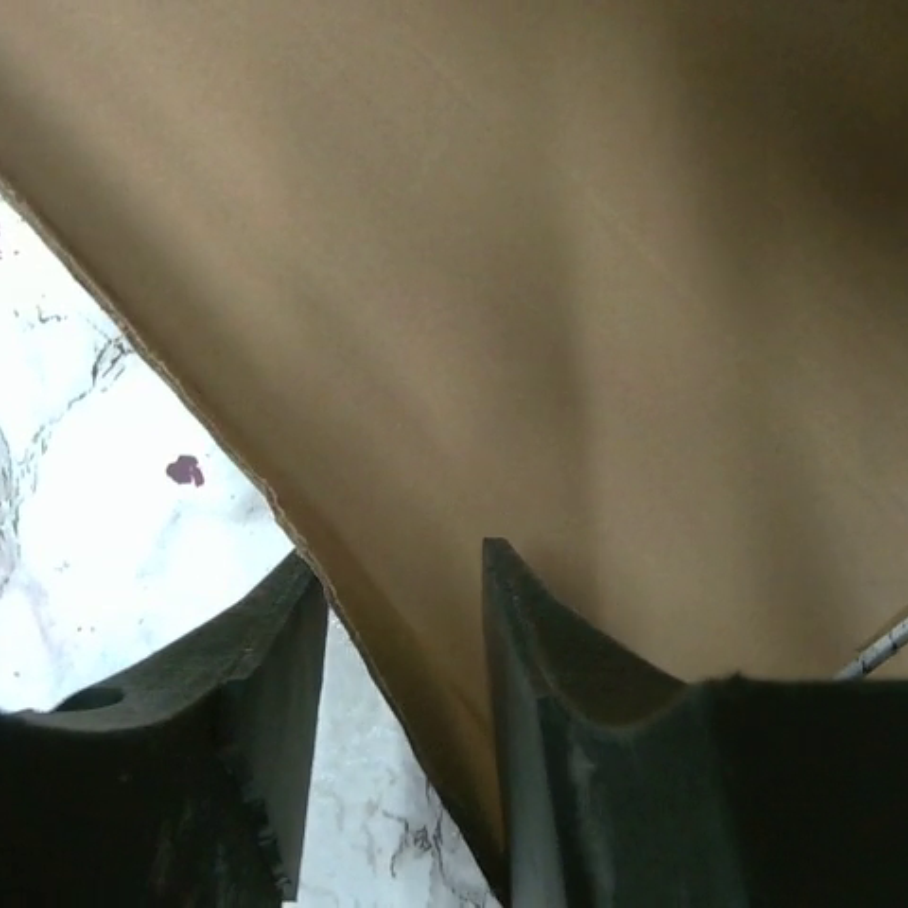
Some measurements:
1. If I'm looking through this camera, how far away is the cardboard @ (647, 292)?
155 mm
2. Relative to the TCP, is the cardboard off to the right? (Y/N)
Y
